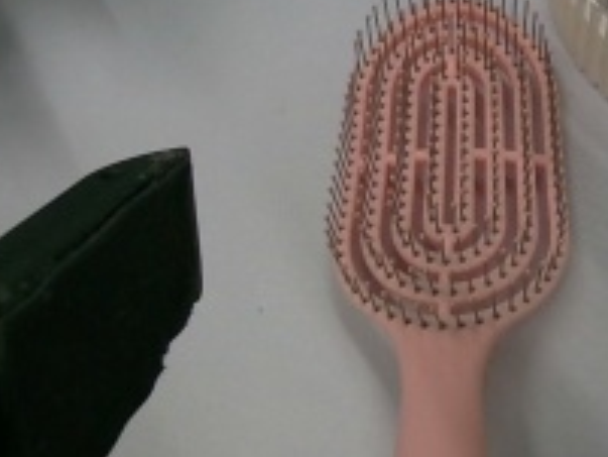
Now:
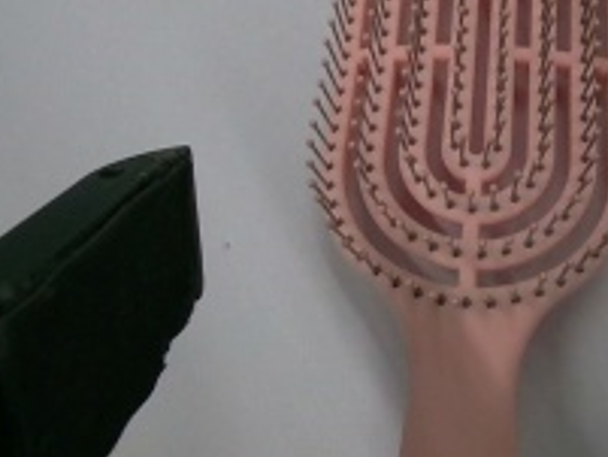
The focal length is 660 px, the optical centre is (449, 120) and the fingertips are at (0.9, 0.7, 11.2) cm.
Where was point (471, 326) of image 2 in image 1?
[446, 342]
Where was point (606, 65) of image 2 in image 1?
[542, 159]
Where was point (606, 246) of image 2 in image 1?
[547, 283]
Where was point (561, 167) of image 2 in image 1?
[511, 231]
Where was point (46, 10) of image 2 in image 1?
[118, 141]
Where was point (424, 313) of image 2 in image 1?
[412, 335]
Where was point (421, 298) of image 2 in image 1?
[410, 325]
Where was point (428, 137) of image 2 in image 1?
[412, 215]
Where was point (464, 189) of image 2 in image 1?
[440, 248]
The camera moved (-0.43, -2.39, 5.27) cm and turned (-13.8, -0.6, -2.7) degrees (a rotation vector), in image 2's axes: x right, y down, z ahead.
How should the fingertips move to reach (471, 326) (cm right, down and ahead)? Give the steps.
Same point in image 1: (446, 342)
Lens distortion: small
Corrected for the turn = (446, 342) rotated by (13.8, 0.6, 2.7) degrees = (447, 175)
Disparity in y = 175 - 326 = -151 px
Pixels from centre = 175 - 120 = 55 px
Depth = (focal length · move down - pixels from centre · move ahead) / disparity = (660 · (-2.39) - 55 · 5.27) / (-151) = (-1577.4 - 289.85) / (-151) = -1867.25 / (-151) = 12.4 cm
Right of the camera = (x - centre x) · depth / focal length = (471 - 449) · 12.4 / 660 = 0.4 cm
Down from the camera = (y - centre y) · depth / focal length = (326 - 120) · 12.4 / 660 = 3.9 cm
From the fingertips = (right, down, depth) - fingertips = (0.4, 3.9, 12.4) - (0.9, 0.7, 11.2) = (-0.5, 3.2, 1.2) cm
Between the fingers? no
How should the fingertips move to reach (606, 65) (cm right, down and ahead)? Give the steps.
Same point in image 1: (542, 159)
Lens distortion: small
Corrected for the turn = (542, 159) rotated by (13.8, 0.6, 2.7) degrees = (552, 3)
Disparity in y = 3 - 65 = -62 px
Pixels from centre = 3 - 120 = -117 px
Depth = (focal length · move down - pixels from centre · move ahead) / disparity = (660 · (-2.39) - (-117) · 5.27) / (-62) = (-1577.4 - (-616.59)) / (-62) = -960.81 / (-62) = 15.5 cm
Right of the camera = (x - centre x) · depth / focal length = (606 - 449) · 15.5 / 660 = 3.7 cm
Down from the camera = (y - centre y) · depth / focal length = (65 - 120) · 15.5 / 660 = -1.3 cm
From the fingertips = (right, down, depth) - fingertips = (3.7, -1.3, 15.5) - (0.9, 0.7, 11.2) = (2.8, -2.0, 4.3) cm
Between the fingers? no
